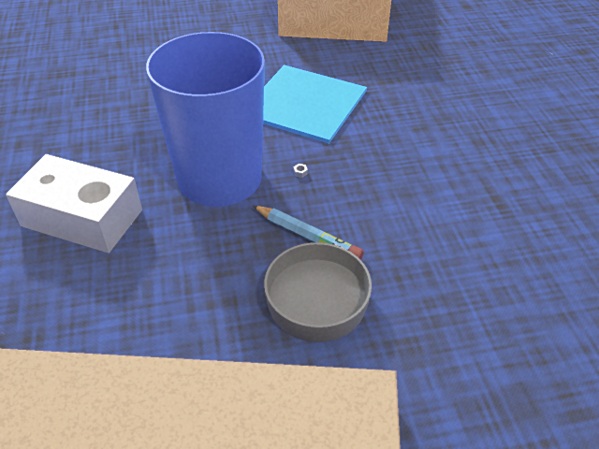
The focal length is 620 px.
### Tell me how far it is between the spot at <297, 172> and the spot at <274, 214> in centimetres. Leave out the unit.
5.2

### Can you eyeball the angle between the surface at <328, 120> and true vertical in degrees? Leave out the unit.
90

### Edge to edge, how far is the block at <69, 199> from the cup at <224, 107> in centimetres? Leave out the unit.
2.9

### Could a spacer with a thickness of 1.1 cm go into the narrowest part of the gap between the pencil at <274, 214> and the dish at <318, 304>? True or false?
false

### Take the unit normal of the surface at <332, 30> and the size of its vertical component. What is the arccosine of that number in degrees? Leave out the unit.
90

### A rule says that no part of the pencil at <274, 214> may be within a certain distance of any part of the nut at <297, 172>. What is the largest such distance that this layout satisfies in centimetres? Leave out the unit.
4.4

